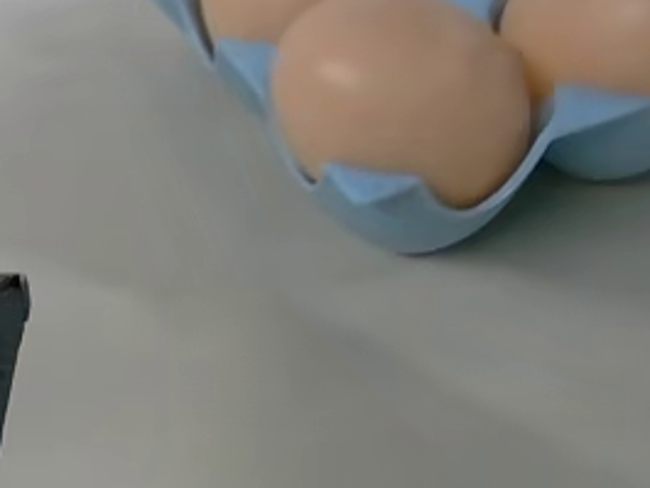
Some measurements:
- Locate the light blue moulded egg carton and estimate the distance from the camera (centimeters).
- (x=415, y=207), 17.7 centimeters
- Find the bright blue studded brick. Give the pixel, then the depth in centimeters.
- bright blue studded brick not found
